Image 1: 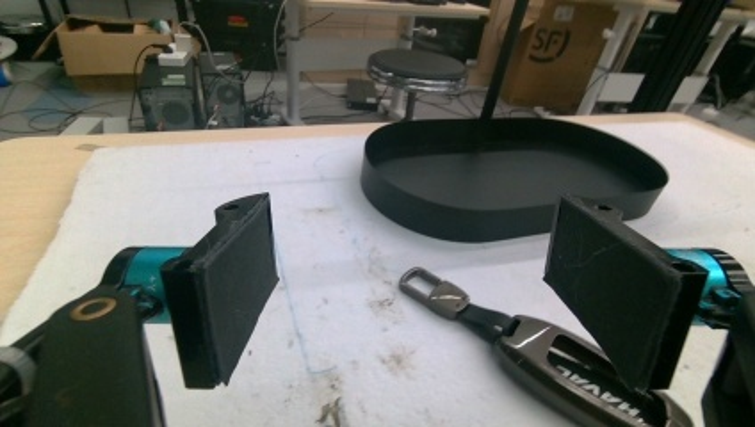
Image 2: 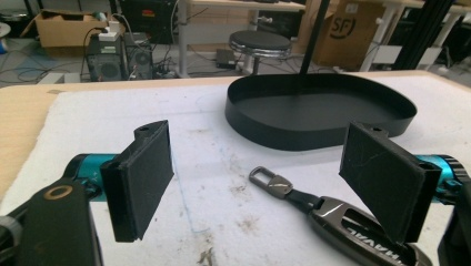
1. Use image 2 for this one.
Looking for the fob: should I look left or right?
Right.
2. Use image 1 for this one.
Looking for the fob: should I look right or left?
Right.
